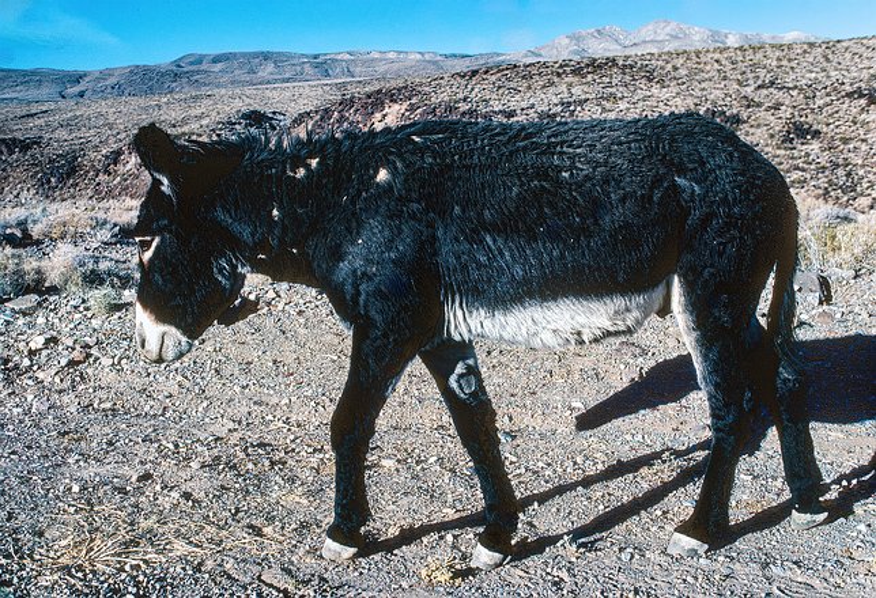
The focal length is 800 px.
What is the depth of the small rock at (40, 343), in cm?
712.1
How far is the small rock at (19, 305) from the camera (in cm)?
827.3
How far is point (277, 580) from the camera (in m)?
3.684
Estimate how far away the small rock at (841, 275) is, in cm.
862.1
